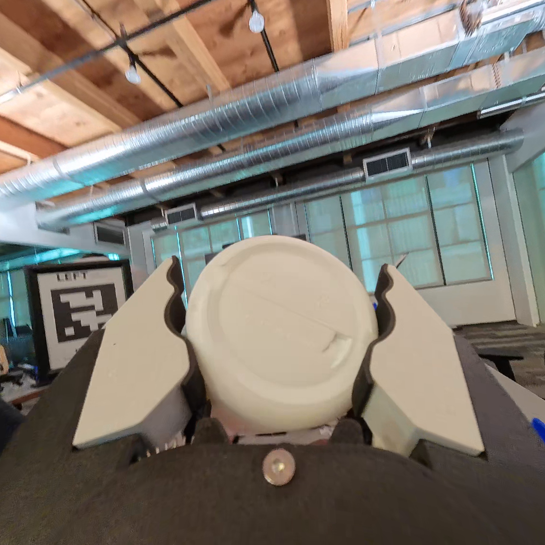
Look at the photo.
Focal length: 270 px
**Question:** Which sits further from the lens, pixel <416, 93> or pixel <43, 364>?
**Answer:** pixel <416, 93>

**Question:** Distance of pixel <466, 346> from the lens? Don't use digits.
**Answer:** eight centimetres

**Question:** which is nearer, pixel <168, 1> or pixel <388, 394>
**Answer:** pixel <388, 394>

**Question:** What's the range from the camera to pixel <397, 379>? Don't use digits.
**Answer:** seven centimetres

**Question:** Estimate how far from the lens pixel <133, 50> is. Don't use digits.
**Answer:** two hundred sixty centimetres

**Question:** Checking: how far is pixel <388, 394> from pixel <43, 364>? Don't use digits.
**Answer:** ninety-four centimetres

